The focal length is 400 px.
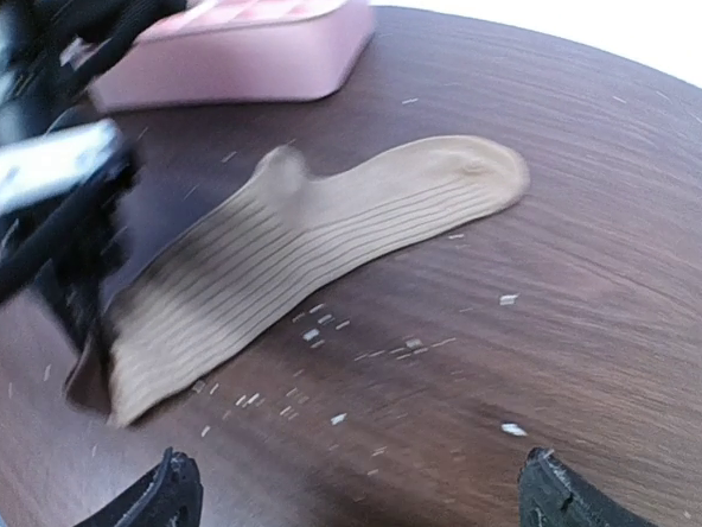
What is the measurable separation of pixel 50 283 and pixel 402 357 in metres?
0.17

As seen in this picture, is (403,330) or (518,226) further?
(518,226)

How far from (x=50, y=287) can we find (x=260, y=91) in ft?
0.80

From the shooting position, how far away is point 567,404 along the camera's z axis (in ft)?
0.52

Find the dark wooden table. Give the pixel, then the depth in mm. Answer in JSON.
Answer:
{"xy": [606, 279], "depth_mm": 198}

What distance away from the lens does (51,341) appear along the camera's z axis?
20.0 cm

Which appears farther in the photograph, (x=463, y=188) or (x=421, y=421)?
(x=463, y=188)

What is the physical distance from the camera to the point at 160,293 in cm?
21.6

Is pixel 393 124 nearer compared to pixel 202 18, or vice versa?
pixel 393 124

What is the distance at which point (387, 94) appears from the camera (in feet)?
1.11

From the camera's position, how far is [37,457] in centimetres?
15.3

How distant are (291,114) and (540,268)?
0.24m

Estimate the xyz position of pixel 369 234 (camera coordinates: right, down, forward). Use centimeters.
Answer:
(1.1, -1.7, 23.2)

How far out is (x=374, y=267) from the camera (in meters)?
0.22

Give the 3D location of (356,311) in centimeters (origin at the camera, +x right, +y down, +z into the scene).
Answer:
(0.3, 2.4, 20.0)

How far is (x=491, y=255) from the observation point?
0.21 m

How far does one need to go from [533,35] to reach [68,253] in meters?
0.56

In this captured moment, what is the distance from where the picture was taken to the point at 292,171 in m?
0.28
